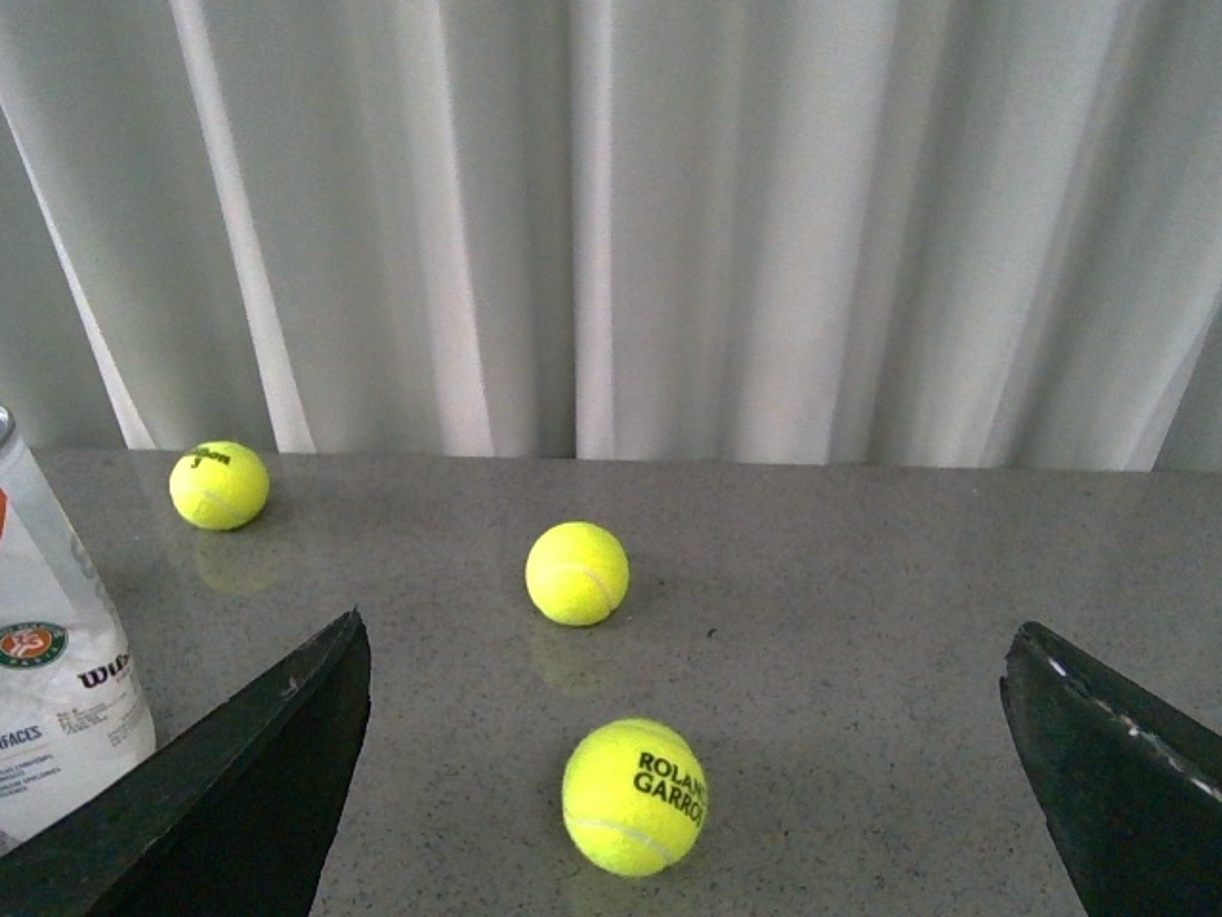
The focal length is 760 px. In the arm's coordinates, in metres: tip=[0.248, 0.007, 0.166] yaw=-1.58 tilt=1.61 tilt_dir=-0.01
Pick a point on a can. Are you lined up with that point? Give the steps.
Can: pixel (58, 652)
Going straight down, the gripper lands: below the image
Gap right in the image ≈ -0.255 m
Gap up in the image ≈ 0.175 m
Image right, in the arm's axes = (cos(yaw), sin(yaw)) = (cos(-1.58), sin(-1.58)) = (-0.009, -1.000)
Image up, in the arm's axes = (-sin(yaw), cos(yaw)) = (1.000, -0.009)
Move = gap right · image right + gap up · image up = -0.255 · (-0.009, -1.000) + 0.175 · (1.000, -0.009) = (0.177, 0.253) m
Target = tip + move = (0.248, 0.007) + (0.177, 0.253) = (0.425, 0.260) m
Length of the move = √(0.177² + 0.253²) = 0.309 m
Lined up (within 0.02 m)? 0.309 ≥ 0.02, so no
